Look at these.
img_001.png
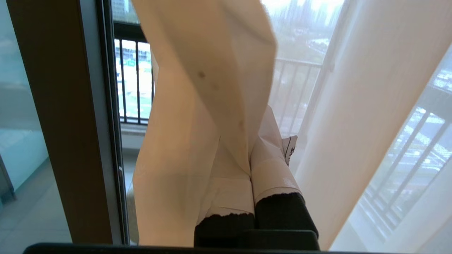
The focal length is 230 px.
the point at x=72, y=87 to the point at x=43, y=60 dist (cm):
5.2
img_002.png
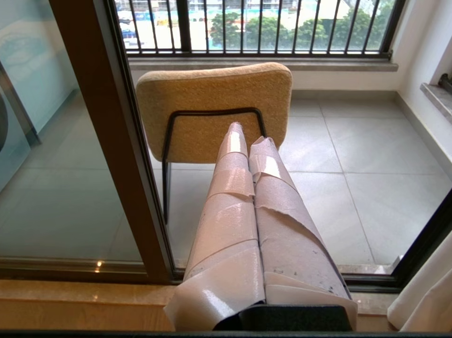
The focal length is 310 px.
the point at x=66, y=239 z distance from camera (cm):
118.7
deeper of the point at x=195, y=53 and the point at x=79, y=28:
point at x=195, y=53
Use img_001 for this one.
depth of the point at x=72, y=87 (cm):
37.1
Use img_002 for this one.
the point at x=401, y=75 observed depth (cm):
233.8
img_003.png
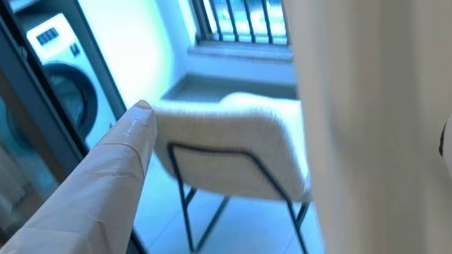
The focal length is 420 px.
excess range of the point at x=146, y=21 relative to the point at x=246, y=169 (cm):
140.0
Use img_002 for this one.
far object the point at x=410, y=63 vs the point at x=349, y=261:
point at x=410, y=63
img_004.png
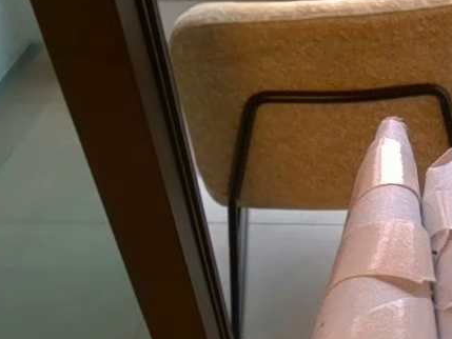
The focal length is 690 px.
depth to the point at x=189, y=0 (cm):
245.7
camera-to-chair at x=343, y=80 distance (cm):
111.7
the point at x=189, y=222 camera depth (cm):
93.5
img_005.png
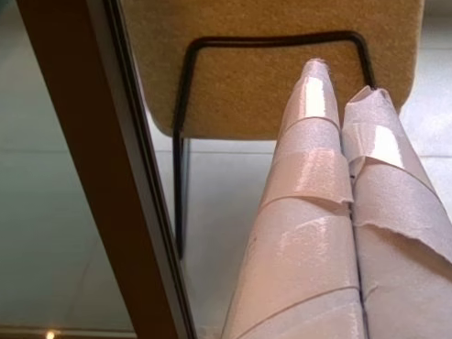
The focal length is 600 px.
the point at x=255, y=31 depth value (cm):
111.7
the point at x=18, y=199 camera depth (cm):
103.5
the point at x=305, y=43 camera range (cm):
114.0
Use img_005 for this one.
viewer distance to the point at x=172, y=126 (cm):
134.1
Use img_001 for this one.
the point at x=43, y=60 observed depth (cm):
34.2
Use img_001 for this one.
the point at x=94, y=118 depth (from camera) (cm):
40.4
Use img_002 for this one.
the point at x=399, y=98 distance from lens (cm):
239.5
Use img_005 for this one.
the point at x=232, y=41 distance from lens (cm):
113.6
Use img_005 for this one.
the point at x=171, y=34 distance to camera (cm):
113.8
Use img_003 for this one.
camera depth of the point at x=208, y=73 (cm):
301.3
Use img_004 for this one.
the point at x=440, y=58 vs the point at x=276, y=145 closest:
point at x=440, y=58
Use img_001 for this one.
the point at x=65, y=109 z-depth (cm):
38.6
